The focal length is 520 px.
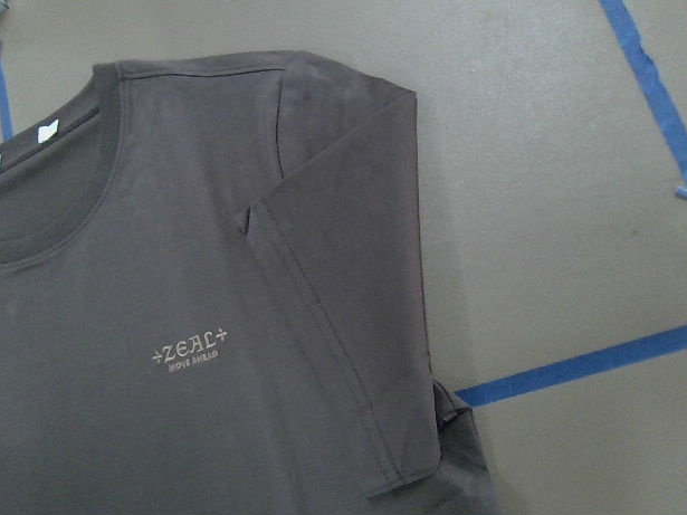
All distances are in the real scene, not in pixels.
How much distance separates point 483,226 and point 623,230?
6.6cm

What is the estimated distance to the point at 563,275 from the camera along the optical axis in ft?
0.84

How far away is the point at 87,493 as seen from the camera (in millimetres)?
325

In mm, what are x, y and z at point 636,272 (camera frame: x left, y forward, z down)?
(-139, 246, 7)

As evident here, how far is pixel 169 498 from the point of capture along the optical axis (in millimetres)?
307

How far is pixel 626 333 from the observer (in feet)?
0.80

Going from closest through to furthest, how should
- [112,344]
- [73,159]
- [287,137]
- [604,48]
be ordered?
1. [604,48]
2. [287,137]
3. [112,344]
4. [73,159]

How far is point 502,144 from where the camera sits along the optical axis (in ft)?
0.90

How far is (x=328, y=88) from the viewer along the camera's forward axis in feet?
1.01

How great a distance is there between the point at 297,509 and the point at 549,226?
0.20m

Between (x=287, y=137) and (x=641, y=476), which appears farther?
(x=287, y=137)

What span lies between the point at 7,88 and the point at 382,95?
0.996 feet

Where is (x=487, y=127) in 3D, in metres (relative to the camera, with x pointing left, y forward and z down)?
(-0.077, 0.277, -0.069)

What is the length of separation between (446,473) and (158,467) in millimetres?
173

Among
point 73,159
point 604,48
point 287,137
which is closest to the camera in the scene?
point 604,48

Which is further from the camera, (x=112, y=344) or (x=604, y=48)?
(x=112, y=344)

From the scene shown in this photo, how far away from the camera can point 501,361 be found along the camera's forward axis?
26.0cm

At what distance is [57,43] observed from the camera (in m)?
0.39

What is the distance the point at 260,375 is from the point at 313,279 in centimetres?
6.4

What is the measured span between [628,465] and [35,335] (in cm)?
36.7

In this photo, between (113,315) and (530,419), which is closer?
(530,419)

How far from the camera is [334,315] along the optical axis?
285 millimetres

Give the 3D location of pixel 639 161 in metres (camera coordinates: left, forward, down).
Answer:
(-0.144, 0.251, -0.047)
